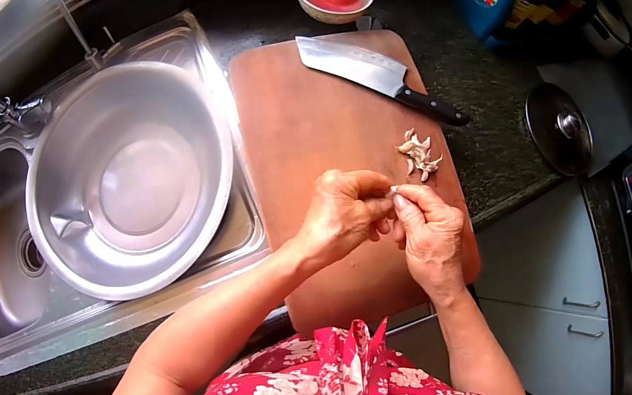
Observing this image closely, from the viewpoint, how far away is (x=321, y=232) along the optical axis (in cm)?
27.9

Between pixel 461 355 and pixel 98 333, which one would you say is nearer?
pixel 461 355

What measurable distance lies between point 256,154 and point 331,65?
0.541ft

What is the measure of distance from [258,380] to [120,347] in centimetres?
31.6

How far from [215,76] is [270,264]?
0.313 meters

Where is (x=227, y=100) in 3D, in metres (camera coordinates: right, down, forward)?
(-0.125, -0.139, 0.446)

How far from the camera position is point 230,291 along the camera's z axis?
0.276m

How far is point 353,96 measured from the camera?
0.434 metres

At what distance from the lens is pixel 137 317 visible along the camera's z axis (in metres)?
0.384

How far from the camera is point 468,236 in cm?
41.8

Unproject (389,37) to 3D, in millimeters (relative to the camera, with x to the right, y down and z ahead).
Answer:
(114, -251, 465)

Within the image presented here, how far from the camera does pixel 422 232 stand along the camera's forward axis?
0.295 metres

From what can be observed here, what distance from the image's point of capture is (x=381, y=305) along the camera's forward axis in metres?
0.401

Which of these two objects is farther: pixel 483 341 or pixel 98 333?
pixel 98 333

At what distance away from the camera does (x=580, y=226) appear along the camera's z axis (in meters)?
0.578

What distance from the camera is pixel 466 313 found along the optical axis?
284 mm

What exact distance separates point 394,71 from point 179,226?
1.287ft

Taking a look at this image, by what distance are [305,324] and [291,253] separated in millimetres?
148

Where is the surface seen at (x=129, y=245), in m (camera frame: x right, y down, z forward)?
(-0.297, 0.073, 0.462)

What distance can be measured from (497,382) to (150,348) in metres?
0.346
